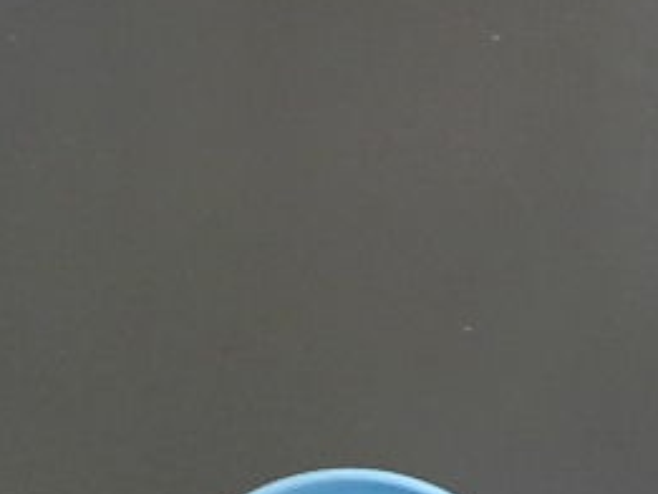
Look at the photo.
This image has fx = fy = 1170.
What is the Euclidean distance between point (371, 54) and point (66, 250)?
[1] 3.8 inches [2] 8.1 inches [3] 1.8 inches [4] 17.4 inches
1
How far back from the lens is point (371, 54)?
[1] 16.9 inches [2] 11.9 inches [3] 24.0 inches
2
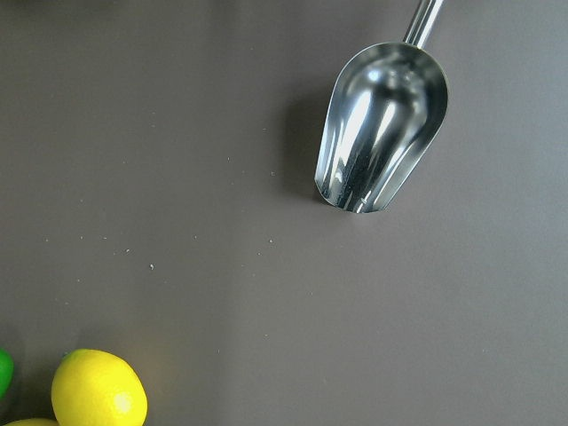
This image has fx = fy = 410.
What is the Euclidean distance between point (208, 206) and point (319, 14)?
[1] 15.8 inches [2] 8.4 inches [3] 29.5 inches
2
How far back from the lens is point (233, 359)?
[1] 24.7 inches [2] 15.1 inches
2
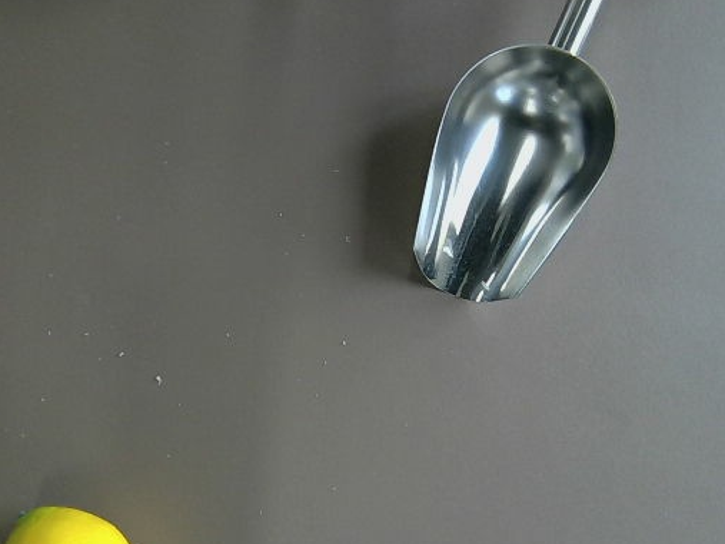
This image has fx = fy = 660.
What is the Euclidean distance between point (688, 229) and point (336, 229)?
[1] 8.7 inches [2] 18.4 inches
1
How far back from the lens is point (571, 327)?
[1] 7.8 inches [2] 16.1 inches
2
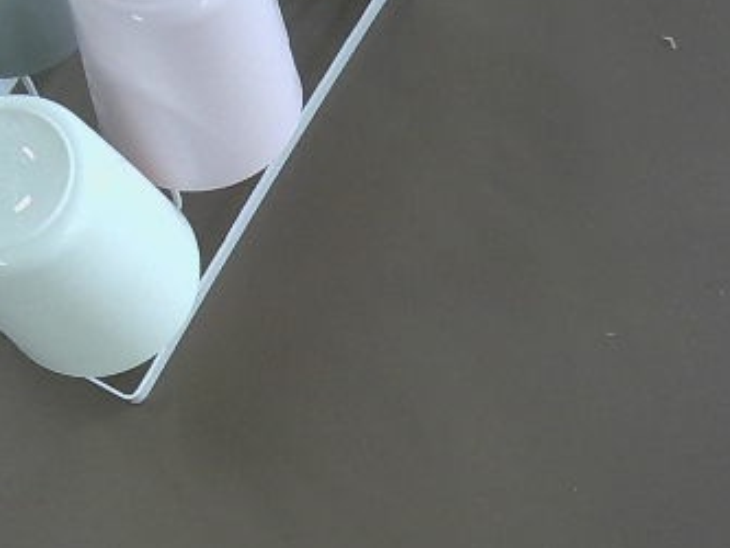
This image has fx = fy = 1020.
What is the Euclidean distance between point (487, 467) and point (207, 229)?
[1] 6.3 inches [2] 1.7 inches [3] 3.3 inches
1
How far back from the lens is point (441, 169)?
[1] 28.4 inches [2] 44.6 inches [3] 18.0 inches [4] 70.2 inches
3
